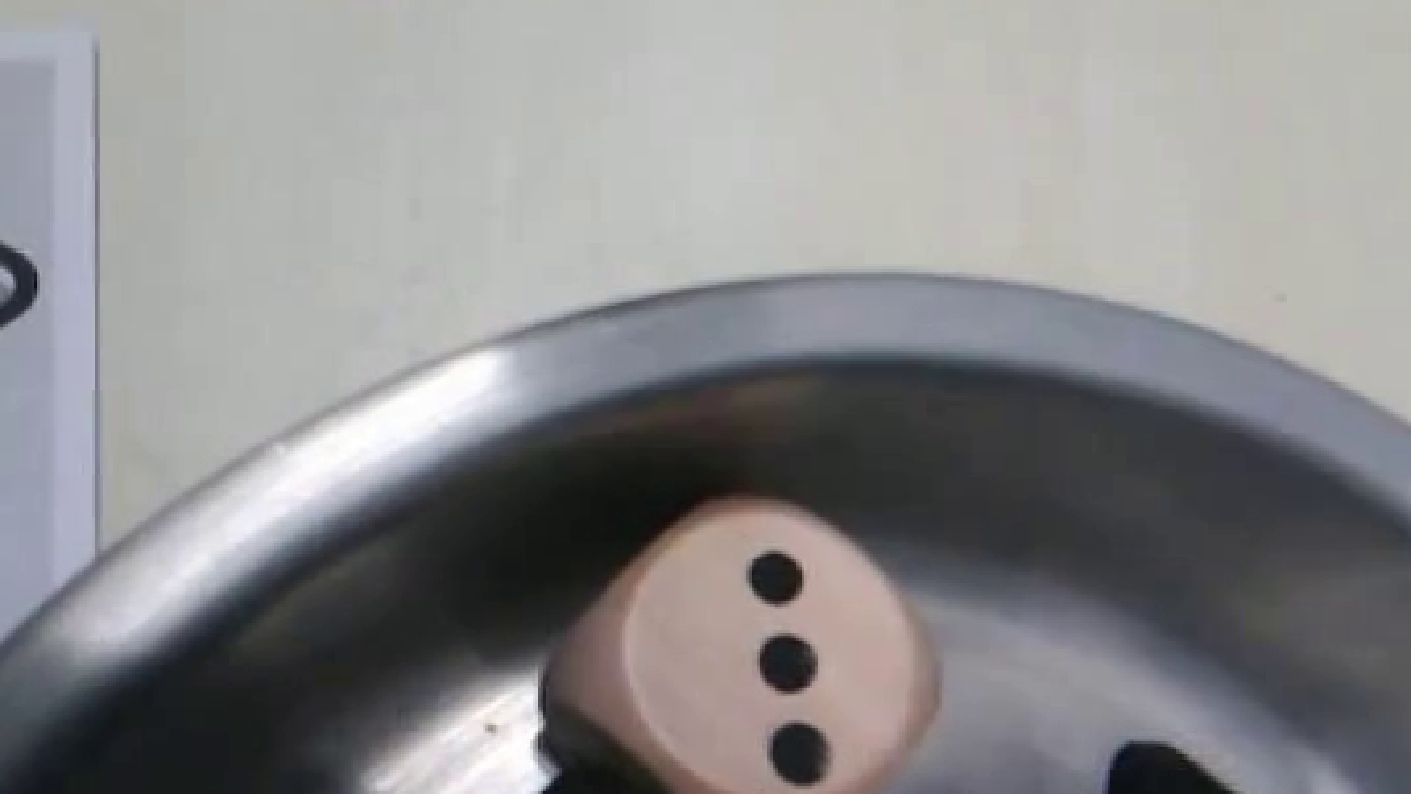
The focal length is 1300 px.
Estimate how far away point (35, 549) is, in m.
0.13
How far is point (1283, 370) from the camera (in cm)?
12.4
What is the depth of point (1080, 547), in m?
0.14
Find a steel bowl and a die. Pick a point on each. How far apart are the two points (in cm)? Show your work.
Steel bowl: at (1032, 389), depth ≈ 11.9 cm
Die: at (739, 684), depth ≈ 11.6 cm
Gap across the image ≈ 3.8 cm
Depth gap = 11.9 - 11.6 = 0.3 cm
Straight-line distance = √(gap across the image² + depth gap²) = √(3.8² + 0.3²) = 3.8 cm
